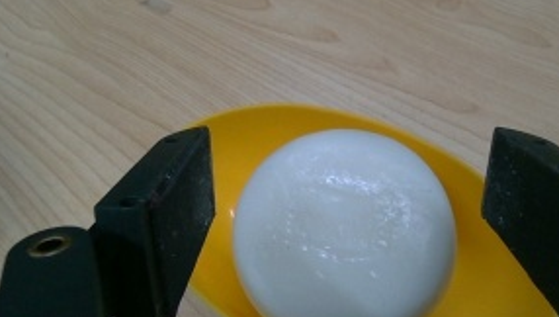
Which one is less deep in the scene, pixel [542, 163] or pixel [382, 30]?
pixel [542, 163]

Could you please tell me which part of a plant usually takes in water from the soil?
The roots

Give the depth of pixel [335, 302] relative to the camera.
around 4.3 inches

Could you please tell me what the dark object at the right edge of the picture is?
A gripper finger

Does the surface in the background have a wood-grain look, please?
Yes, it has a light wood-grain pattern.

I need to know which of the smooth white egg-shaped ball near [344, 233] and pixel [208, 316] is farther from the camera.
pixel [208, 316]

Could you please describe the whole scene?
A smooth, shiny, rounded white object rests in a yellow dish on a light wood-grain surface. Two dark gripper fingers reach in from the left and right, one on each side of the white object.

